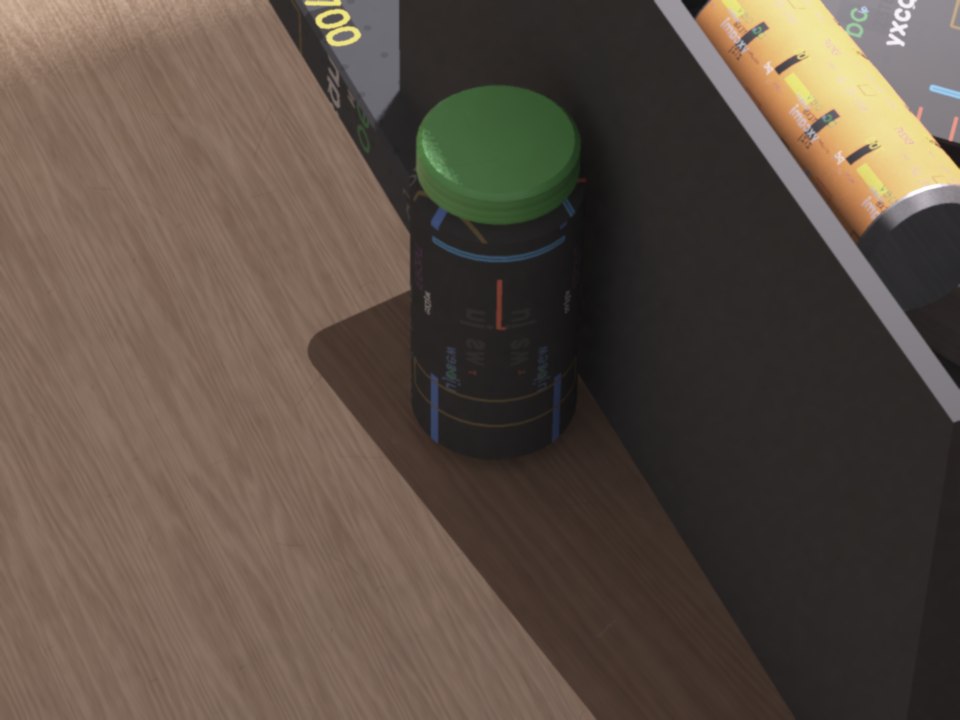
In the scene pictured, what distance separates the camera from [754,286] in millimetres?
1175

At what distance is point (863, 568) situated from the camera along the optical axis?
116.3 centimetres

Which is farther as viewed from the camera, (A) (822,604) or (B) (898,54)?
(B) (898,54)

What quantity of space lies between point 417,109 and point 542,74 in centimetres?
15.9

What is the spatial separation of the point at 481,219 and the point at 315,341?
15.2cm

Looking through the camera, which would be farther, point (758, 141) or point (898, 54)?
point (898, 54)

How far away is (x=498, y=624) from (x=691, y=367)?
1.18 metres

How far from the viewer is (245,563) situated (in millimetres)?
2448

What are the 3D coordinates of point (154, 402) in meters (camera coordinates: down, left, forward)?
(0.029, 0.222, 2.541)

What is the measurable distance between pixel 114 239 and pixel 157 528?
0.27m

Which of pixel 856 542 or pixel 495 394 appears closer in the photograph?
pixel 856 542

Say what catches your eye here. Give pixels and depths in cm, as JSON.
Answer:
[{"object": "jar", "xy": [496, 271], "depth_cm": 126.0}]

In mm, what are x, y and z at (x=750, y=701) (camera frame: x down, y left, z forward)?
(117, -92, 1269)

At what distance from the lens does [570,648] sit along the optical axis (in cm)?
128.4

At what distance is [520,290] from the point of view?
1.27 metres

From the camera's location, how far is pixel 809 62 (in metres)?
1.27

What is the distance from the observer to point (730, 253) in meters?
1.19

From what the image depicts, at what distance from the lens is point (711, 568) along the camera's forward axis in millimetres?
1297
